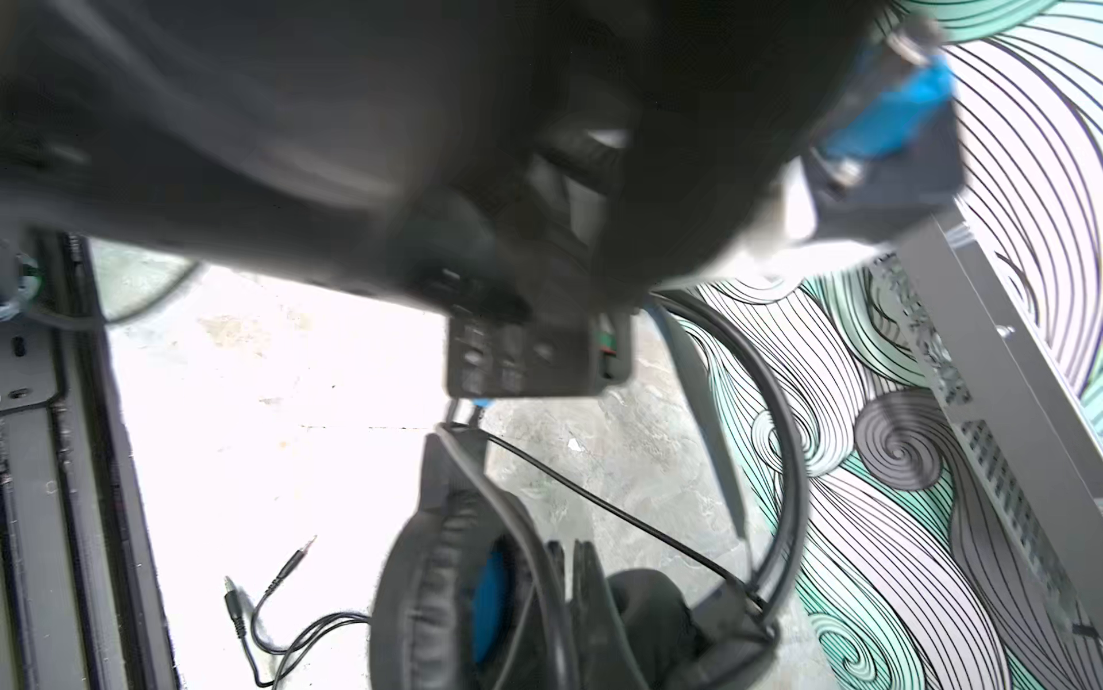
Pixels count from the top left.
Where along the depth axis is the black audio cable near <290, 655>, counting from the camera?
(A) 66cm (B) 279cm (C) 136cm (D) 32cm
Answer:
(D) 32cm
